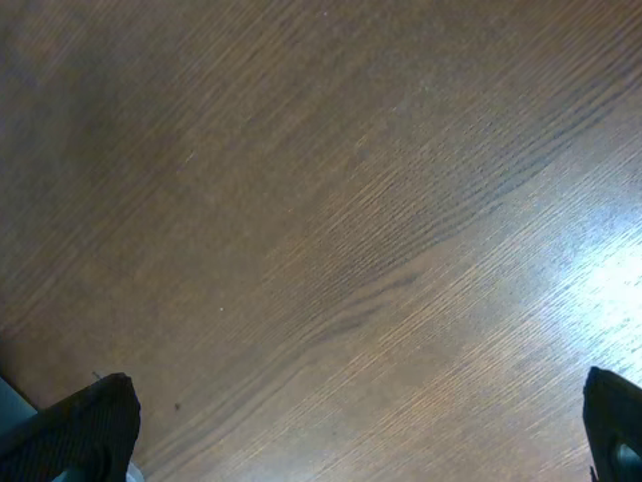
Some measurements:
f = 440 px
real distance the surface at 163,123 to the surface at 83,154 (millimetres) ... 65
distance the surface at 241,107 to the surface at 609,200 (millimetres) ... 258
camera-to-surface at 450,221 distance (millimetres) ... 297
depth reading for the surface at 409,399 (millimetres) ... 325
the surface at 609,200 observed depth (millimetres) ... 282
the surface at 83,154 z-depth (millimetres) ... 318
